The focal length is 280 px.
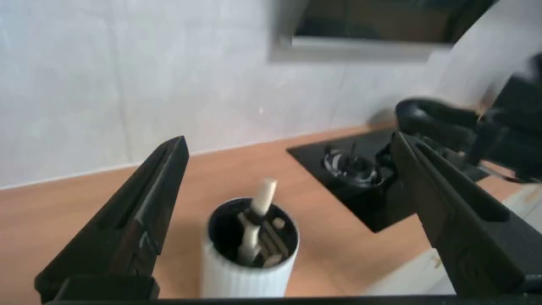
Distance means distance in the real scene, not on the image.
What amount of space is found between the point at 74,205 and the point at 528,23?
2328 millimetres

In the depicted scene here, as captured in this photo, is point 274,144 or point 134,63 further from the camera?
point 274,144

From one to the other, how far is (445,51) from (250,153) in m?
1.152

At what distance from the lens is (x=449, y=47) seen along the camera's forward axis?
1.188 metres

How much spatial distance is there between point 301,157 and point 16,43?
789 millimetres

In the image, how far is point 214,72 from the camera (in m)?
0.786

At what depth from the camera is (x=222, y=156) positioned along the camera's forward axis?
90.6 cm

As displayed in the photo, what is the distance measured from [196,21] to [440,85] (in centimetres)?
145.5

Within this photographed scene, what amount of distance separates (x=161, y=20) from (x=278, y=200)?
533 millimetres

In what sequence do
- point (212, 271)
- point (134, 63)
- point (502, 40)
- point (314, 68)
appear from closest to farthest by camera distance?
point (212, 271) < point (134, 63) < point (314, 68) < point (502, 40)

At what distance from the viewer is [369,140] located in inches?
47.99

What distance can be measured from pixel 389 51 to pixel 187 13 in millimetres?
850

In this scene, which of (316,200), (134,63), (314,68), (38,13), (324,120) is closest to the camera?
(38,13)

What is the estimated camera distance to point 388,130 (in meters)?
1.338

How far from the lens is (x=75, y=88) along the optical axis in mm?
623

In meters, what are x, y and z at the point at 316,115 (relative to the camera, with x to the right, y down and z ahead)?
(0.186, -0.171, 1.138)

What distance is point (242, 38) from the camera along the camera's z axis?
0.774 metres

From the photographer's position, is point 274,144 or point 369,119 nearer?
point 274,144

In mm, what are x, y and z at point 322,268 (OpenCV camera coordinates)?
(114, 245, 614)

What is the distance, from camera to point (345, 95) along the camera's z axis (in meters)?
1.164

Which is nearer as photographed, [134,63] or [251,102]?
[134,63]

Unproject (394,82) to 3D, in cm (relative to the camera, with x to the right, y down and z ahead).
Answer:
(58.6, -35.6, 131.2)

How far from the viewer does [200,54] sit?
0.734 meters
